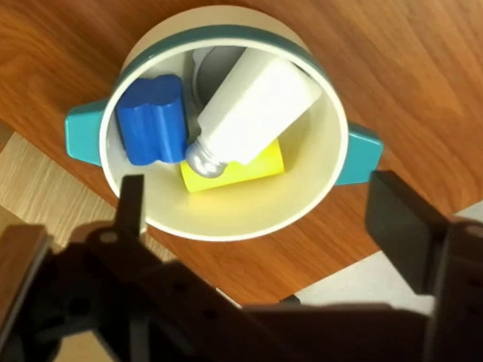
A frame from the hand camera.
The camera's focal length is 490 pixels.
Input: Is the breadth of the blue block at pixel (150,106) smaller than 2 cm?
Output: nope
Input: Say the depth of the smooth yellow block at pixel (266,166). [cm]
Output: 29.2
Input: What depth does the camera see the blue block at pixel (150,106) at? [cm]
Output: 26.8
